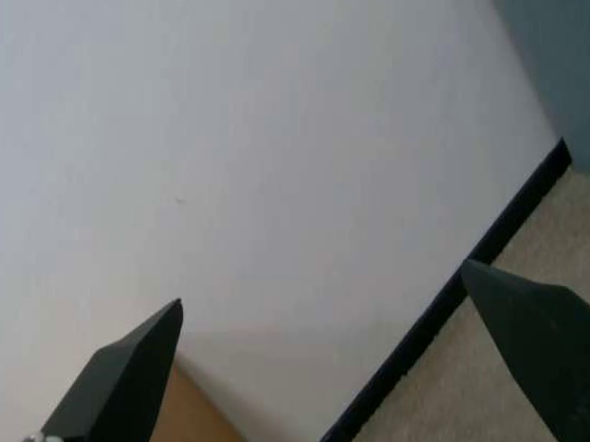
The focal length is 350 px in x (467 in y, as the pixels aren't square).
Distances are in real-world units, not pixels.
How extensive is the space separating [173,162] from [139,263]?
15.5 centimetres

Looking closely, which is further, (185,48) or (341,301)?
(341,301)

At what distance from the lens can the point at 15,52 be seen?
572 mm

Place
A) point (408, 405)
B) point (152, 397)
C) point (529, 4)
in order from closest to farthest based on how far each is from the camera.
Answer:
point (152, 397)
point (529, 4)
point (408, 405)

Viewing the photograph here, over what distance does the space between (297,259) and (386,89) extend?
11.82 inches

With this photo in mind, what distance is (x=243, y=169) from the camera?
2.146 ft

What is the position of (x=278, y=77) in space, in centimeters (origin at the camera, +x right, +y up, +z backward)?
(-3.0, 19.4, -64.2)

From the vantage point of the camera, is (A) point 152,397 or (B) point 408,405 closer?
(A) point 152,397

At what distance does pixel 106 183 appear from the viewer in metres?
0.620

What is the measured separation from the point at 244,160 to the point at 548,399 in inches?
23.57

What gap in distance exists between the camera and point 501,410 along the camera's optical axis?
0.574 meters

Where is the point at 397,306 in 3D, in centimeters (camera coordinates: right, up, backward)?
(21.9, -13.8, -74.2)

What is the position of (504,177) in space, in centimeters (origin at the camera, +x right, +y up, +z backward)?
(44.6, 7.0, -74.1)

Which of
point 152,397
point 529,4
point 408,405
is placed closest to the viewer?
point 152,397

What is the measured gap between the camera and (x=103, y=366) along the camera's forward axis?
9.6cm

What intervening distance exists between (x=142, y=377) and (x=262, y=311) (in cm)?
60.3

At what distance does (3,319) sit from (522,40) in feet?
3.402

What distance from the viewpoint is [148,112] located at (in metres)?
0.616

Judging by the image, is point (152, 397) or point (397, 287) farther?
point (397, 287)

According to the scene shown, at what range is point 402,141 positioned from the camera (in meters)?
0.695

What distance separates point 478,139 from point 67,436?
78.9 centimetres

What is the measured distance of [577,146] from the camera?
70.4 centimetres

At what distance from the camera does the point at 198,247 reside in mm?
659
